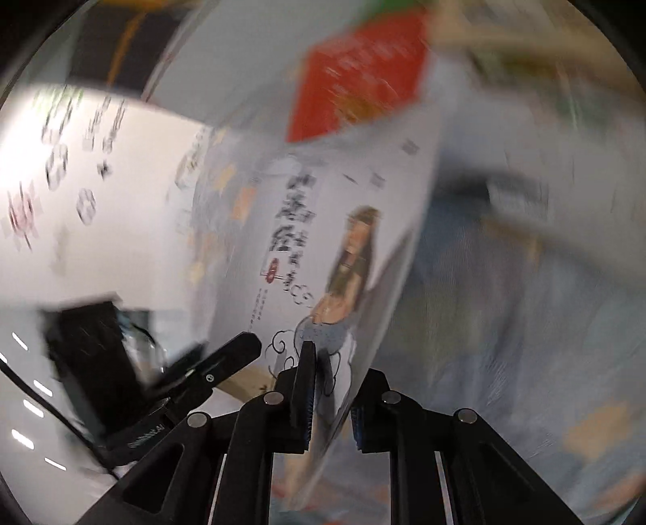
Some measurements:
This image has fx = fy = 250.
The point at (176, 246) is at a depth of 386 millimeters.
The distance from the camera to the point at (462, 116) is 98 millimeters.
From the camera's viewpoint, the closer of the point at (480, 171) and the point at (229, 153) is the point at (480, 171).
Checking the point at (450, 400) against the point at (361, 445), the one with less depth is the point at (361, 445).
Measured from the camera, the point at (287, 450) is 63 millimeters away.
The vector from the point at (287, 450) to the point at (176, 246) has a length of 426 millimeters.
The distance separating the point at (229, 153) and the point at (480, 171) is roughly 289 millimeters.
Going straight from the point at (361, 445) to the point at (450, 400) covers 69 millimeters.
